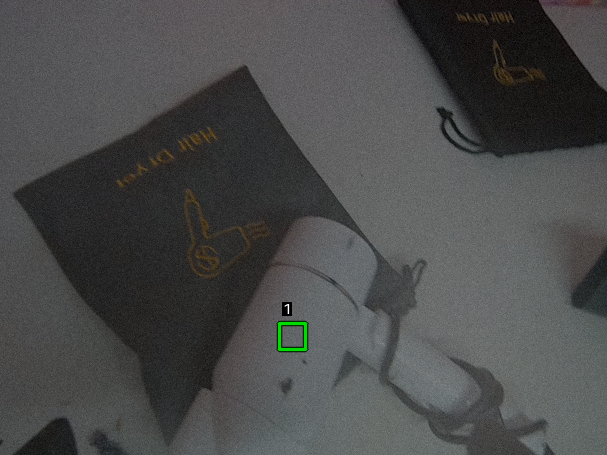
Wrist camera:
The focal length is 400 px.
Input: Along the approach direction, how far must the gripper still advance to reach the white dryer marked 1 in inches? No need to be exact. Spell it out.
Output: Four inches
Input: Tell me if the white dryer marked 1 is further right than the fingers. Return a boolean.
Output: True
